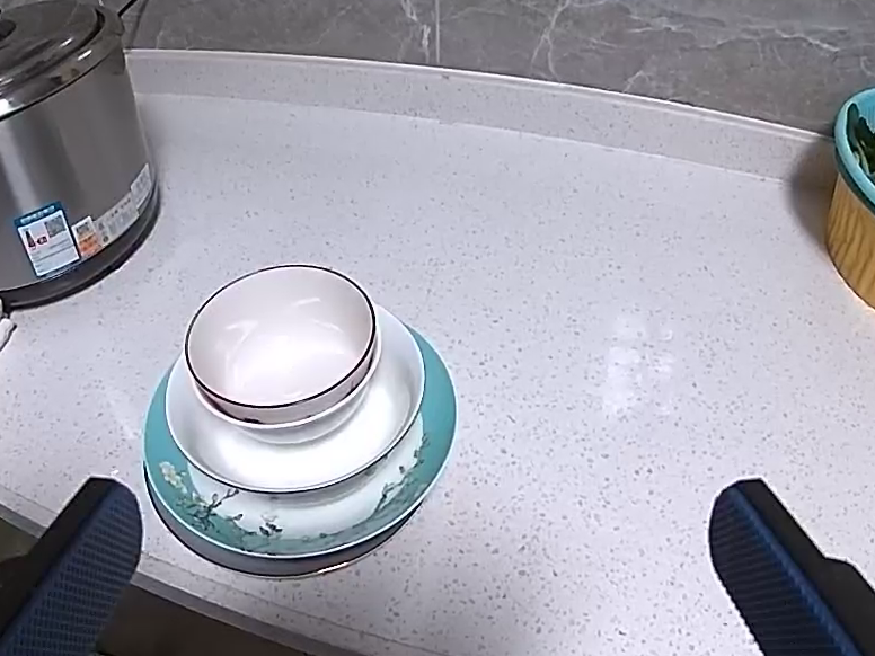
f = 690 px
nearer item, the steel pot seen at (10, 133) vs the teal plate seen at (197, 520):
teal plate
the bowl seen at (280, 347) breadth (m):
0.12
the white plate seen at (217, 443) camera distance (m):
0.39
